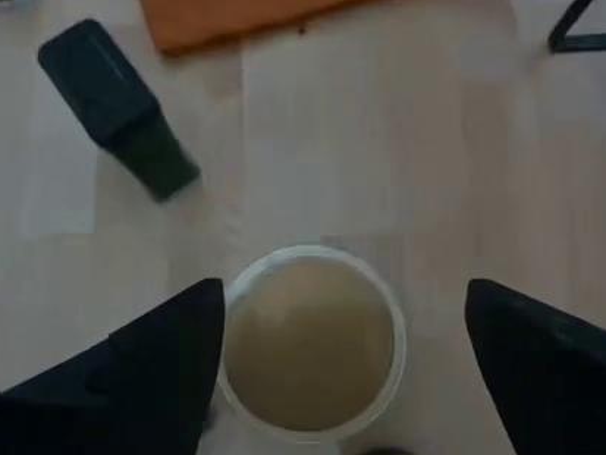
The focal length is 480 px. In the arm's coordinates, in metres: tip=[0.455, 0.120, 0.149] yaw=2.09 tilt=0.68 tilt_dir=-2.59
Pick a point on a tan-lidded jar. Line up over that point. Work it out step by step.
Tan-lidded jar: pixel (314, 339)
Spot straight below the gripper: (338, 316)
Offset right in the picture ≈ -0.008 m
Offset up in the picture ≈ -0.007 m
Picture right, in the arm's axes = (cos(yaw), sin(yaw)) = (cos(2.09), sin(2.09)) = (-0.496, 0.868)
Picture up, in the arm's axes = (-sin(yaw), cos(yaw)) = (-0.868, -0.496)
Move = offset right × picture right + offset up × picture up = -0.008 × (-0.496, 0.868) + (-0.007) × (-0.868, -0.496) = (0.010, -0.003) m
Target = tip + move = (0.455, 0.120) + (0.010, -0.003) = (0.465, 0.117) m
Distance to move = √(0.010² + (-0.003)²) = 0.010 m
Lined up before moving (within 0.02 m)? 0.010 < 0.02, so yes
